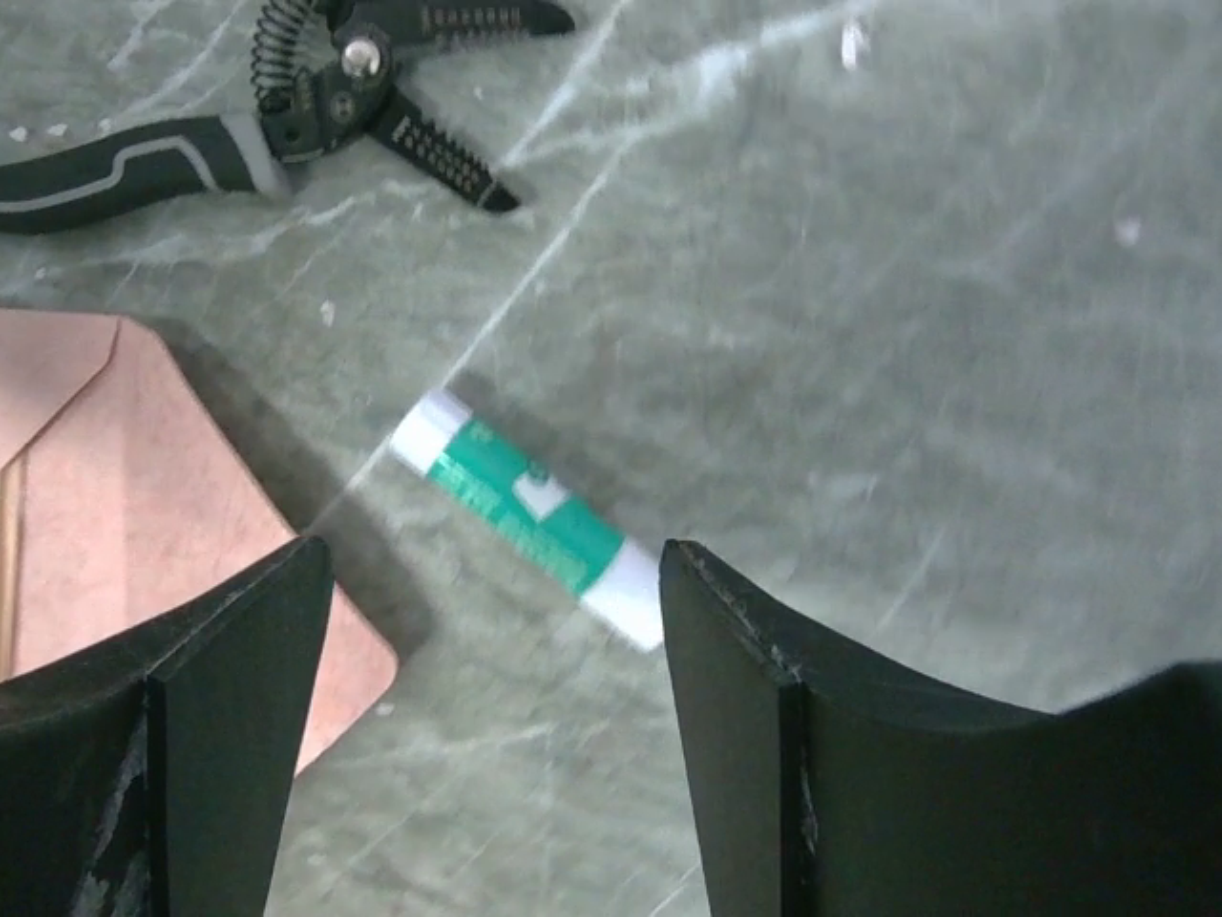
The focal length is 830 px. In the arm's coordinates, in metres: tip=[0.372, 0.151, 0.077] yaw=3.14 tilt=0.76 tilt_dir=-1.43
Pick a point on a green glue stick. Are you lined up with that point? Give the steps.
Green glue stick: at (447, 444)
Going straight down, the gripper lands at: (531, 508)
Error right in the picture ≈ -0.020 m
Error up in the picture ≈ 0.015 m
Picture right, in the arm's axes = (cos(yaw), sin(yaw)) = (cos(3.14), sin(3.14)) = (-1.000, 0.002)
Picture up, in the arm's axes = (-sin(yaw), cos(yaw)) = (-0.002, -1.000)
Move = error right × picture right + error up × picture up = -0.020 × (-1.000, 0.002) + 0.015 × (-0.002, -1.000) = (0.020, -0.015) m
New position = tip + move = (0.372, 0.151) + (0.020, -0.015) = (0.392, 0.136) m
Distance to move = √(0.020² + (-0.015)²) = 0.025 m
Lined up (within 0.02 m)? 0.025 ≥ 0.02, so no
